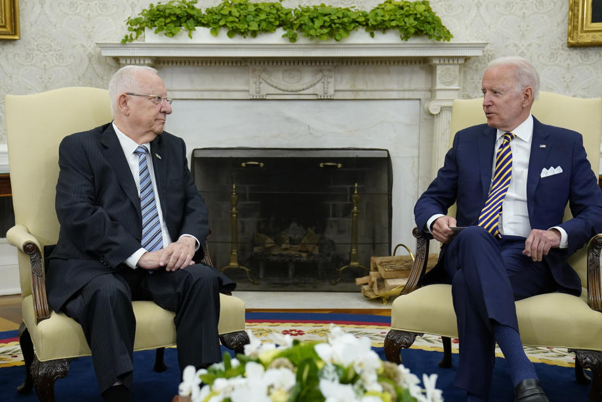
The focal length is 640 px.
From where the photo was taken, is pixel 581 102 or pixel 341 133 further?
pixel 341 133

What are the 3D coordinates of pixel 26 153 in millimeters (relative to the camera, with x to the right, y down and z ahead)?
(-1037, -180, 2423)

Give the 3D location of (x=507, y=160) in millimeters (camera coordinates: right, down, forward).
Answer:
(797, -156, 2470)

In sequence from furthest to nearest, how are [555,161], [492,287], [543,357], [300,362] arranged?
1. [543,357]
2. [555,161]
3. [492,287]
4. [300,362]

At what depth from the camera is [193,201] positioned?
2.53 m

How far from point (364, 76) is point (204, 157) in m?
1.25

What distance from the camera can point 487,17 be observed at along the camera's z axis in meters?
4.52

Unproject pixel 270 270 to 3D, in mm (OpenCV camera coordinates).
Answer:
(-215, 493, 4518)

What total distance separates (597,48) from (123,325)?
3.84 m

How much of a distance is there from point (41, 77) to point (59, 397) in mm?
2718

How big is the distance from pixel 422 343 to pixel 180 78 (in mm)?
2488

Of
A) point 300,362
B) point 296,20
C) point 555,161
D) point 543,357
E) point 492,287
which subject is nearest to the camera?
point 300,362

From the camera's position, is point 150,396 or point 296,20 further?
point 296,20

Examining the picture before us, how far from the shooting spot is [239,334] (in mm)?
2231

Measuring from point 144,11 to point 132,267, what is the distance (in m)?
2.63

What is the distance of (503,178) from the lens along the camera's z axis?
96.5 inches

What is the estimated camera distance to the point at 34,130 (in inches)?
96.6

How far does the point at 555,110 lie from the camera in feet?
8.77

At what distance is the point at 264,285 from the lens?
4.44 m

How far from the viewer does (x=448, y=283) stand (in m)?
2.46

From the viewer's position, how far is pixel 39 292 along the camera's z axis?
206 cm

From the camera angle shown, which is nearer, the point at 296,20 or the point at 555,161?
the point at 555,161

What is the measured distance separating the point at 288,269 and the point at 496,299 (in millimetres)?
2600
